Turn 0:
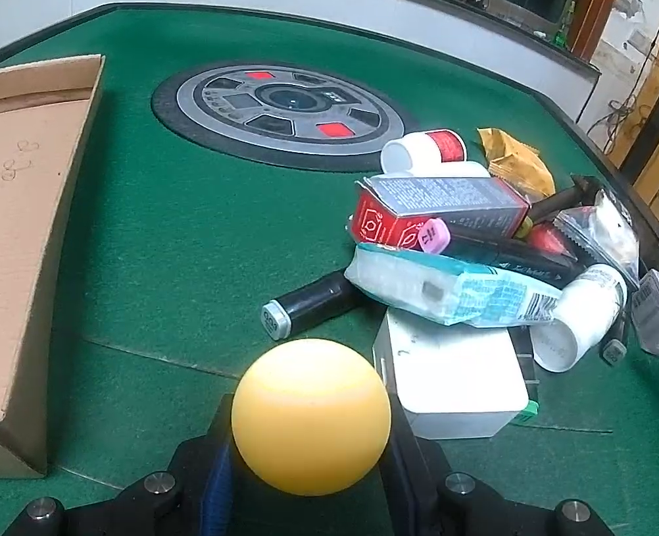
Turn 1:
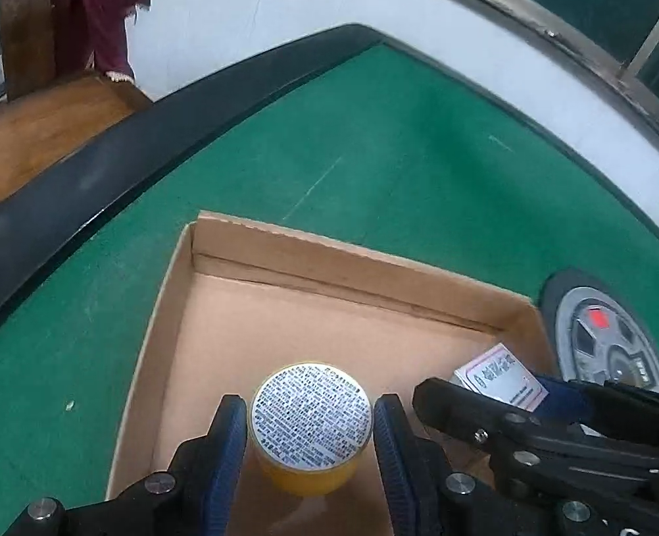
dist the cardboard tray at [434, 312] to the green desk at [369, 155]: 15.2 centimetres
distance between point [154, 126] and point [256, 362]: 17.9 centimetres
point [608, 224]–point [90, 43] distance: 98.3 centimetres
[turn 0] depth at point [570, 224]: 22.6 centimetres
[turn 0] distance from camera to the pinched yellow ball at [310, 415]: 8.9 centimetres
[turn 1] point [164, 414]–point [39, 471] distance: 5.8 centimetres
